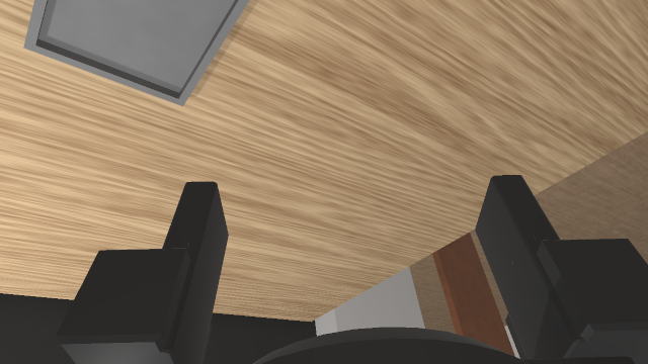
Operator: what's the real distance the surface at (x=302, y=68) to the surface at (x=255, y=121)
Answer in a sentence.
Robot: The real-world distance between the surface at (x=302, y=68) and the surface at (x=255, y=121) is approximately 8.3 centimeters.
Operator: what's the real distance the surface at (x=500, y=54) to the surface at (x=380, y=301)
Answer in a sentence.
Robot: The real-world distance between the surface at (x=500, y=54) and the surface at (x=380, y=301) is approximately 192.4 centimeters.
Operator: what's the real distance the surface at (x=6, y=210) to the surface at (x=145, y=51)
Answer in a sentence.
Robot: The real-world distance between the surface at (x=6, y=210) and the surface at (x=145, y=51) is approximately 31.8 centimeters.
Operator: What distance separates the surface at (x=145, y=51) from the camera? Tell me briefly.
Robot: The camera depth at the surface at (x=145, y=51) is 35.5 centimeters.
